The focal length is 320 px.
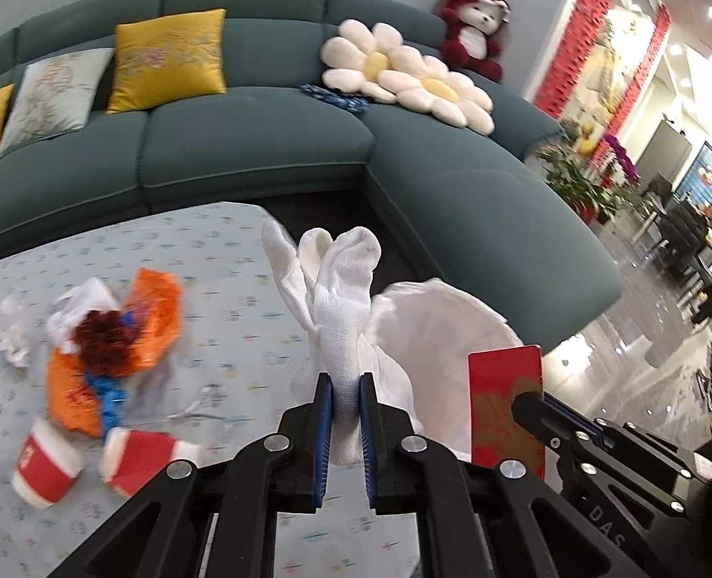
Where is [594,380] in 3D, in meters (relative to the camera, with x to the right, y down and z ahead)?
(1.132, 0.421, 1.159)

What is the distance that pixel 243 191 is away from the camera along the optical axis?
84.5 cm

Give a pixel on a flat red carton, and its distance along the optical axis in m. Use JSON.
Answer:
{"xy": [502, 392], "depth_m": 0.166}

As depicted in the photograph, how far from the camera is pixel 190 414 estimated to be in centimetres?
27.4

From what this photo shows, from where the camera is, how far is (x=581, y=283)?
0.696 meters

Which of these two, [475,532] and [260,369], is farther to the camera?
[260,369]

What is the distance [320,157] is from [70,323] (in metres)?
0.784

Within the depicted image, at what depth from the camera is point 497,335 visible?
0.436 metres

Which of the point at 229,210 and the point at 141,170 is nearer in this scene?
the point at 229,210

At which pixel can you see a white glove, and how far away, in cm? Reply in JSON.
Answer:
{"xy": [344, 293], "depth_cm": 12.8}

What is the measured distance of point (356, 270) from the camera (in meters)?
0.132

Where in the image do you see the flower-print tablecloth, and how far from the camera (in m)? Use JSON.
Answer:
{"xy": [219, 252], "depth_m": 0.417}

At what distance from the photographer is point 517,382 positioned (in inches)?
6.35

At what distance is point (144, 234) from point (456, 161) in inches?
32.96

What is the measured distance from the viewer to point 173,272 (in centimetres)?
37.6

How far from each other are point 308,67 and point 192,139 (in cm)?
69.3

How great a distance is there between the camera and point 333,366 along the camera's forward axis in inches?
4.49

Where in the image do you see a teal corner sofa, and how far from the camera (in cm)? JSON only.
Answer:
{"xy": [251, 148], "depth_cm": 77.1}

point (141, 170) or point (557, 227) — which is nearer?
point (141, 170)

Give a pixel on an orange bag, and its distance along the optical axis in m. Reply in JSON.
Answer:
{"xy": [158, 304], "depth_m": 0.319}

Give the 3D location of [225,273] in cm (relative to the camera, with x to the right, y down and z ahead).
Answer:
(-17.1, -2.1, 39.5)

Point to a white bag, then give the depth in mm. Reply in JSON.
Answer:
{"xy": [443, 334], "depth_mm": 492}

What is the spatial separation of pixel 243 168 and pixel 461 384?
733 mm
